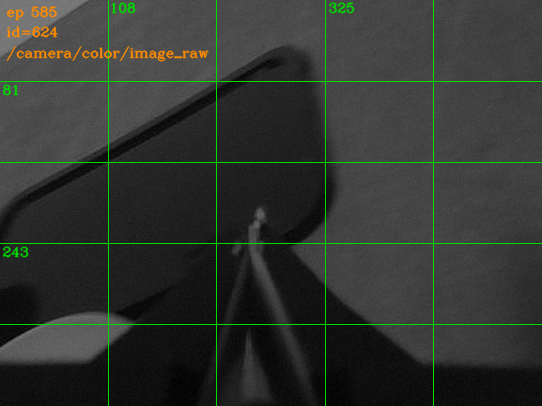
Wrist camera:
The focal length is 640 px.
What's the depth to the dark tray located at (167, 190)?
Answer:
The z-distance from the camera to the dark tray located at (167, 190) is 0.376 m.
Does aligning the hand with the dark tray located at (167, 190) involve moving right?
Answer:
No
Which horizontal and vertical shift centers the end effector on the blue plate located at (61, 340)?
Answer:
Relative to where the gripper currently aims, the blue plate located at (61, 340) lies 0.088 m to the left and 0.134 m down.
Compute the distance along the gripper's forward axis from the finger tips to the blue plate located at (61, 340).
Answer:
The forward distance from the fingertips along the approach axis to the blue plate located at (61, 340) is 0.138 m.
